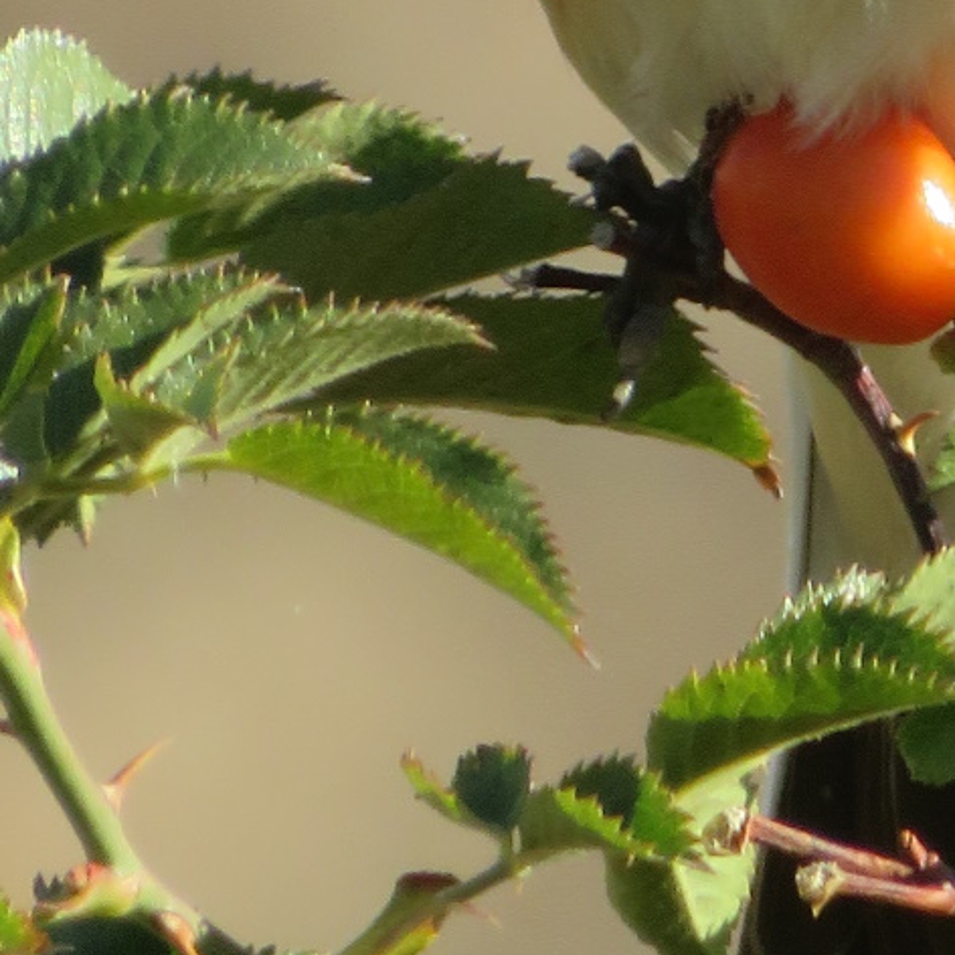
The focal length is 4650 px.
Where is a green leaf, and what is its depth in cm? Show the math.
Position in the image: (579, 373)
Edge pixels: (379, 373), (759, 409)
Size in pixels = sqrt((759 - 379)^2 + (409 - 373)^2) = 382 px
Physical size: about 2.1 cm
Distance from the camera = focal length * physical size / size in pixels = 4650 * 2.1 / 382 = 25.6 cm
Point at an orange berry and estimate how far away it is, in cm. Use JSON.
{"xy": [850, 223], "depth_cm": 28.9}
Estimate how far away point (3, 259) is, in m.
0.228
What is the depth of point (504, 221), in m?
0.249
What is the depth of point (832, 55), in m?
0.346
